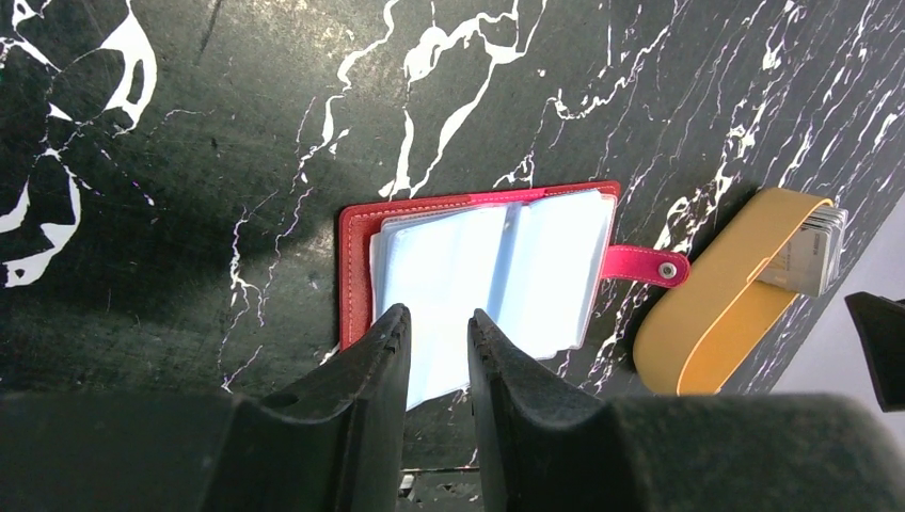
Tell me whether the jaws would still fall short of the red wallet once pushed 6 centimeters along their axis. (yes/no) Yes.
Fingertips to the card holder at column 714, row 315: how far? 23 centimeters.
What's the left-right separation from the fingertips to the red wallet? Right by 12 centimeters.
